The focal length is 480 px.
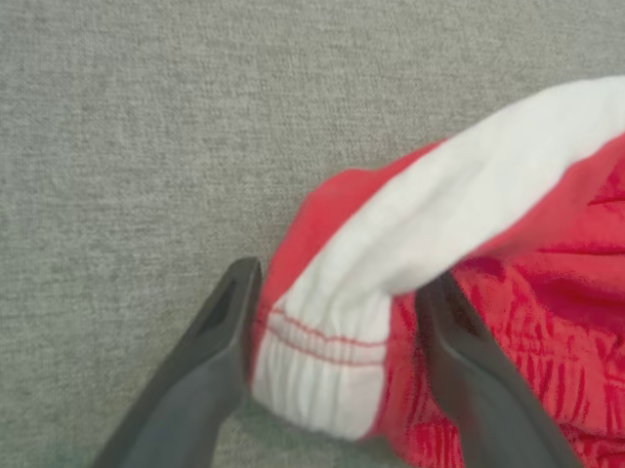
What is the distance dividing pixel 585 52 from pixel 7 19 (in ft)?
0.650

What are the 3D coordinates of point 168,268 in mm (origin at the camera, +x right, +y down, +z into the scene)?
(-33, 8, 111)

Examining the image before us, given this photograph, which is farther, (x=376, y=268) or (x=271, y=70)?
(x=271, y=70)

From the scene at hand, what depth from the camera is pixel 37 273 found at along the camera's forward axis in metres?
0.102

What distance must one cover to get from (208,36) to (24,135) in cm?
5.4

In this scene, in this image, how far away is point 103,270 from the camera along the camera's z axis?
106 mm

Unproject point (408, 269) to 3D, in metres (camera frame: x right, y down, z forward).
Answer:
(0.018, 0.007, 0.090)

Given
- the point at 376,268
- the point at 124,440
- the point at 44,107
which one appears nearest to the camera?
the point at 124,440

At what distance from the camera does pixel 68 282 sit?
0.103 meters

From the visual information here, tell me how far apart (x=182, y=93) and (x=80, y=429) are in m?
0.083

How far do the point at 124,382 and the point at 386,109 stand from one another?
0.338ft

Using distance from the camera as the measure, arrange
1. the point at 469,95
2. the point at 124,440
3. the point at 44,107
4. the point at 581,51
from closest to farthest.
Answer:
the point at 124,440 < the point at 44,107 < the point at 469,95 < the point at 581,51

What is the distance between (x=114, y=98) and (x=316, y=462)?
0.330ft

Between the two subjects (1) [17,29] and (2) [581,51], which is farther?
(2) [581,51]

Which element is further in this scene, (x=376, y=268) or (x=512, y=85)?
(x=512, y=85)

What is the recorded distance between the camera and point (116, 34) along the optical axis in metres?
0.124

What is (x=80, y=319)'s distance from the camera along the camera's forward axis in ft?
0.335

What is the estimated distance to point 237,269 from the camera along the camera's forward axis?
0.103 metres

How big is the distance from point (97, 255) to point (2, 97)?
0.141 feet

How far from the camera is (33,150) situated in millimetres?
108

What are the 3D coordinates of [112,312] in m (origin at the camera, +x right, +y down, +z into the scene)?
(-0.044, 0.017, 0.104)

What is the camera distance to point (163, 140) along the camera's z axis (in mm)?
119

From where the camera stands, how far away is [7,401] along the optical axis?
9.4 centimetres
